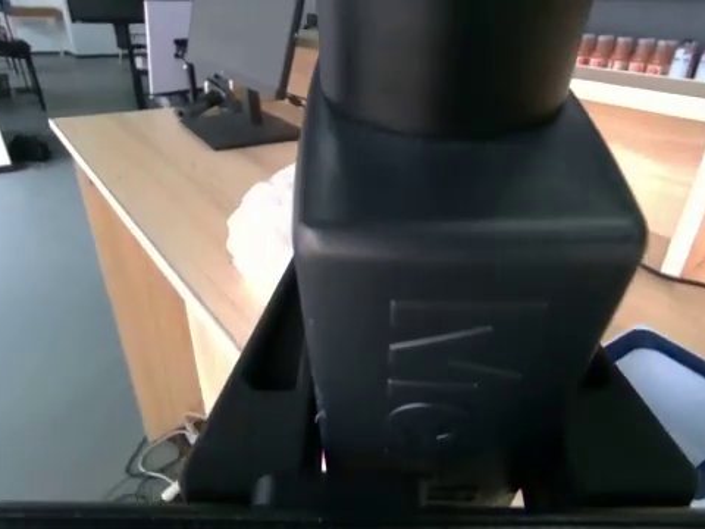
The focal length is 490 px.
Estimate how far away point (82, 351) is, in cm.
174.1
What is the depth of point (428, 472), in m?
0.079
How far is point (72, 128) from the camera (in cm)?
91.1
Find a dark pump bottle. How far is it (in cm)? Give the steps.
Location: (470, 228)
Endpoints: (295, 240), (645, 240)
Size in the image = 645 − 295 = 350 px
True size ≈ 3.6 cm
Depth = focal length × true size / size in the image = 490 × 3.6 / 350 = 5.0 cm
